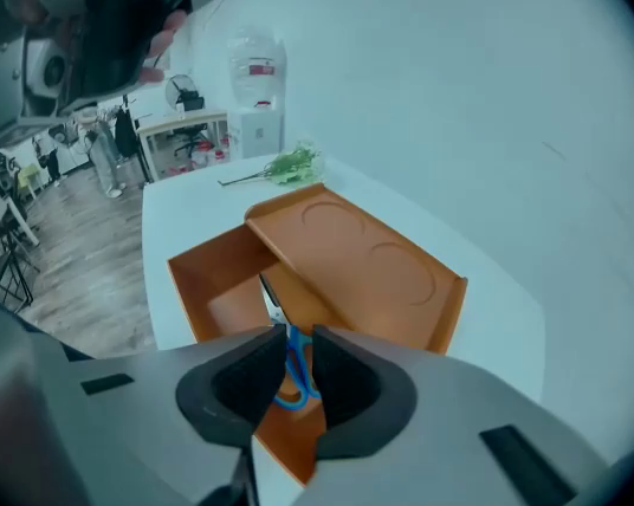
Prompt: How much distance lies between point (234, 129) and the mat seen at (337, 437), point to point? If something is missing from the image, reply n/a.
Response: n/a

